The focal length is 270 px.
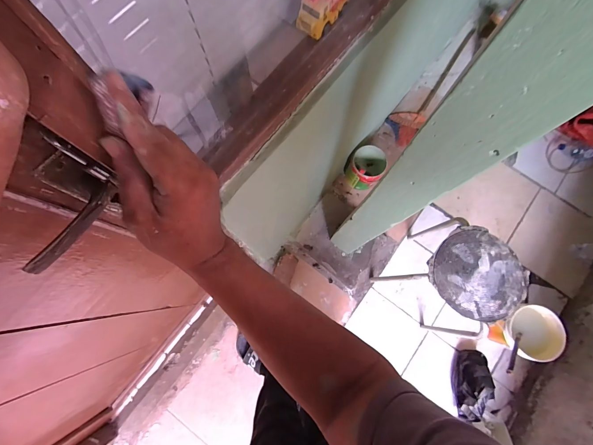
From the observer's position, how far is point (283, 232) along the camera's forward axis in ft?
4.118

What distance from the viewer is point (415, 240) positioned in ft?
4.367

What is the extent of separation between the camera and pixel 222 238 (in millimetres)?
263

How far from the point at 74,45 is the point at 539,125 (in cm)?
46.0

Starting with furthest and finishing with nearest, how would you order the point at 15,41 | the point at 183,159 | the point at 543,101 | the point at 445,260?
the point at 445,260 > the point at 543,101 > the point at 183,159 > the point at 15,41

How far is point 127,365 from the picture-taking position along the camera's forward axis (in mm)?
1103

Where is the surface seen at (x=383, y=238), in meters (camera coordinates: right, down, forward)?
(0.411, 0.073, 1.293)

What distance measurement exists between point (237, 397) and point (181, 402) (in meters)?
0.234

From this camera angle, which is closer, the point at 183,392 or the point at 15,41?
the point at 15,41

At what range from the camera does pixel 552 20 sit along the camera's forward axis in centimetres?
20.5

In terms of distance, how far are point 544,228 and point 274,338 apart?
1690 millimetres

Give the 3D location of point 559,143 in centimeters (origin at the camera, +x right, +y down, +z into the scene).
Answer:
(145.4, -43.7, 151.8)

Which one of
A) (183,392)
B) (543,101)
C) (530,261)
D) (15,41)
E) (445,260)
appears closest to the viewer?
(15,41)

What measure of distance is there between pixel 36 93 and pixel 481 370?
1.481m

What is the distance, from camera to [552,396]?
3.570ft

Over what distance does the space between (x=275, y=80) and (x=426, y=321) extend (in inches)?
49.27

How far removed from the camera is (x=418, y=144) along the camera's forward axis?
0.396 metres

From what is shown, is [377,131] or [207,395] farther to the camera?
[377,131]

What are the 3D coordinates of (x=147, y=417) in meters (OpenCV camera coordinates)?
(-0.603, 0.787, 1.111)

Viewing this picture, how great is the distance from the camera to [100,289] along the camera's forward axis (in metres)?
0.495

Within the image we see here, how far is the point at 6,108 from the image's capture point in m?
0.119

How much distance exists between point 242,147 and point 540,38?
34.1 centimetres

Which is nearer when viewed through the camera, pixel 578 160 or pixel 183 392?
pixel 183 392
